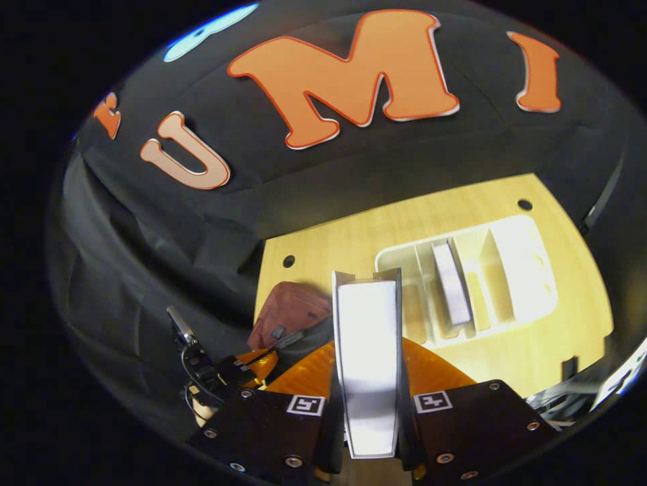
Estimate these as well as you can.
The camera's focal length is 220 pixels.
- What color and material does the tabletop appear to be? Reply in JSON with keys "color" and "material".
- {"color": "light tan", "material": "wood"}
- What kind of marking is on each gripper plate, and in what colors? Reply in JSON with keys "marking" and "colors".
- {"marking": "square fiducial tag", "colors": ["black", "white"]}
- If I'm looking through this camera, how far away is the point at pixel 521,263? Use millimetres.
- 286 mm
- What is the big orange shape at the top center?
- A letter M
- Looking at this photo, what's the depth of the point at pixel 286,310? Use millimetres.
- 591 mm
